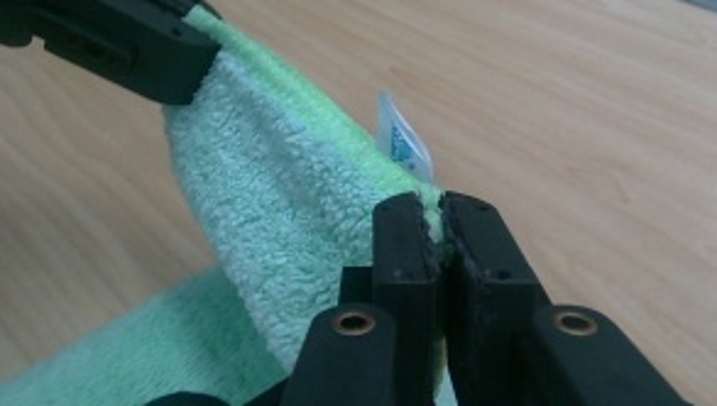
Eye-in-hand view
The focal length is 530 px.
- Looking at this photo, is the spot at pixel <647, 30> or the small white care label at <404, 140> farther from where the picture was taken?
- The spot at pixel <647, 30>
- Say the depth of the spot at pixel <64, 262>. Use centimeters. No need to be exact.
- 23 cm
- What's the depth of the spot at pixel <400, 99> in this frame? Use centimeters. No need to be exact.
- 30 cm
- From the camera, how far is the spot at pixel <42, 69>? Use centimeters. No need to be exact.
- 34 cm
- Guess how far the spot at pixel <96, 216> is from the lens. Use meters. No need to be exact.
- 0.25 m
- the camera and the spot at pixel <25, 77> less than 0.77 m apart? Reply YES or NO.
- YES
